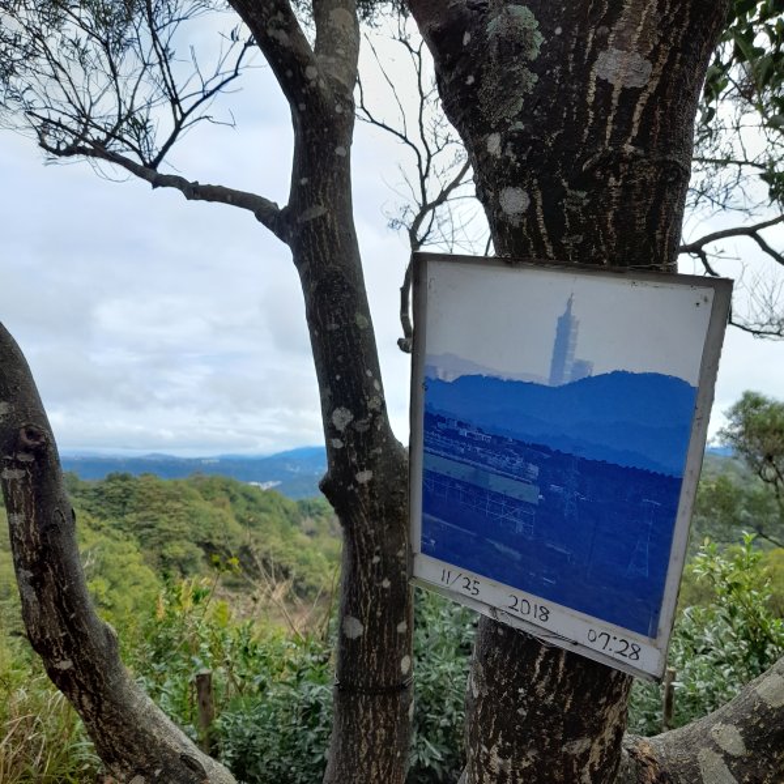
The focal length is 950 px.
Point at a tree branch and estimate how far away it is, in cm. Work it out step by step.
Pixel: (183, 184)
Endpoints: (42, 137), (285, 221)
Apparent size = √((285 − 42)² + (221 − 137)²) = 257 px
Physical size ≈ 39.7 cm
Distance = focal length × physical size ÷ apparent size = 950 × 39.7 ÷ 257 = 146.8 cm
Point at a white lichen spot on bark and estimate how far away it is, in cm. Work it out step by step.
Pixel: (510, 63)
Endpoints: (499, 122), (519, 5)
Apparent size = √((519 − 499)² + (122 − 5)²) = 119 px
Physical size ≈ 9.3 cm
Distance = focal length × physical size ÷ apparent size = 950 × 9.3 ÷ 119 = 74.2 cm
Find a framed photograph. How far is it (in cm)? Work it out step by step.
Pixel: (559, 446)
Endpoints: (548, 265), (575, 650)
Apparent size = √((575 − 548)² + (650 − 265)²) = 386 px
Physical size ≈ 29.8 cm
Distance = focal length × physical size ÷ apparent size = 950 × 29.8 ÷ 386 = 73.3 cm
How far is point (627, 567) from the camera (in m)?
0.71
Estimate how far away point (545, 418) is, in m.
0.75
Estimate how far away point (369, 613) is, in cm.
124.4
